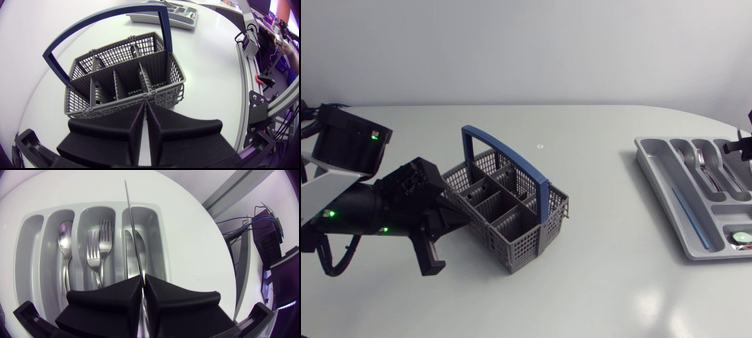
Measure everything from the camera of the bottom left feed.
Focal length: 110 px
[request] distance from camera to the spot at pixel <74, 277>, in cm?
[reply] It's roughly 15.1 centimetres from the lens.
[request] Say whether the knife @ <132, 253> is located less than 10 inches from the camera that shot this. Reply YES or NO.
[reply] YES
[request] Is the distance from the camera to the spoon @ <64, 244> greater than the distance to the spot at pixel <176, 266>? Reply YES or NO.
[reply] NO
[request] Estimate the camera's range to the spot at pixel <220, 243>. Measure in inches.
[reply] About 10.7 inches from the camera.
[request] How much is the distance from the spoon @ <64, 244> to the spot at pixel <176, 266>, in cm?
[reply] approx 21.6 centimetres
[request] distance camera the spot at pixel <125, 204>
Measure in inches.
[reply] Roughly 6.1 inches.
